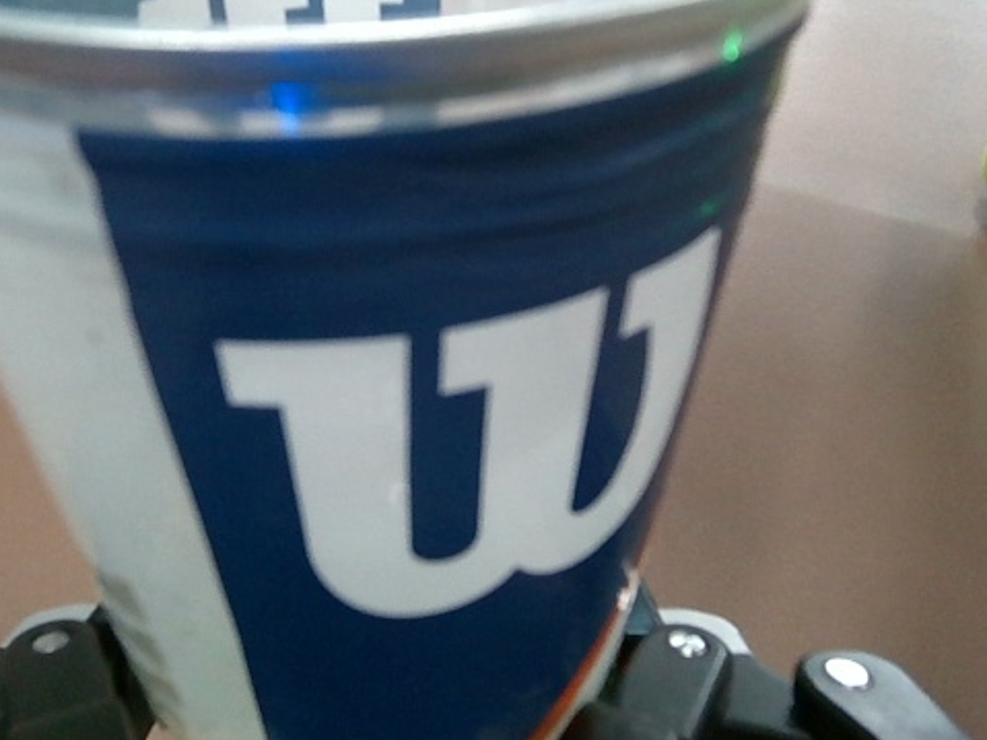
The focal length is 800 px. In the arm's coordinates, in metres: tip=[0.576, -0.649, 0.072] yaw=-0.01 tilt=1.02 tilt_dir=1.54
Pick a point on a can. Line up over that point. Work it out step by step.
Can: pixel (326, 137)
Spot straight below the gripper: (400, 738)
Offset right in the image ≈ 0.000 m
Offset up in the image ≈ -0.043 m (measured in the arm's xy plane; from this camera angle, the point appears above the landing spot)
Image right, in the arm's axes = (cos(yaw), sin(yaw)) = (cos(-0.01), sin(-0.01)) = (1.000, -0.010)
Image up, in the arm's axes = (-sin(yaw), cos(yaw)) = (0.010, 1.000)
Move = offset right * image right + offset up * image up = 0.000 * (1.000, -0.010) + (-0.043) * (0.010, 1.000) = (0.000, -0.043) m
Goal = tip + move = (0.576, -0.649) + (0.000, -0.043) = (0.576, -0.692) m
Distance to move = sqrt(0.000^2 + (-0.043)^2) = 0.043 m
Lined up already (within 0.02 m)? 0.043 >= 0.02, so no
